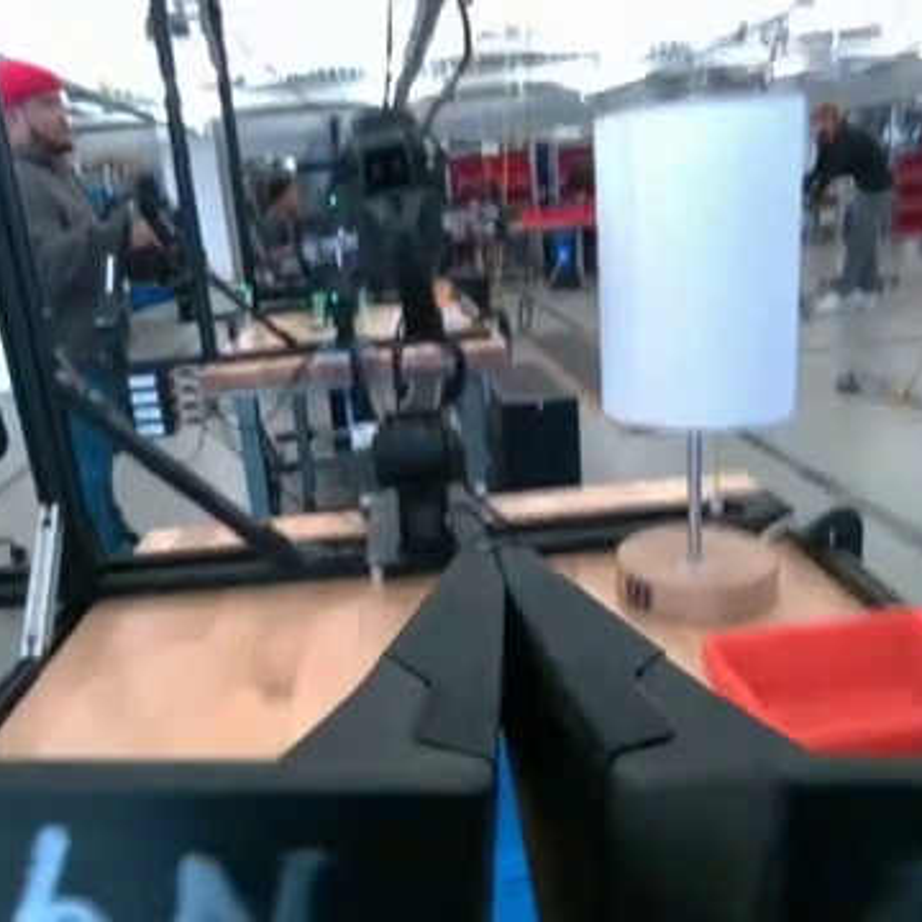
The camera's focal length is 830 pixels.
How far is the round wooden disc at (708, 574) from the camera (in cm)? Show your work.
True size ~ 13.5 cm
Endpoints: (618, 574), (777, 574)
Apparent size = 777 - 618 = 159 px
Distance from the camera = focal length * true size / apparent size = 830 * 13.5 / 159 = 70.5 cm
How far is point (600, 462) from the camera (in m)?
3.00
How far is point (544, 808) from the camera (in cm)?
8.4
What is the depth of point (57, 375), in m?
0.80
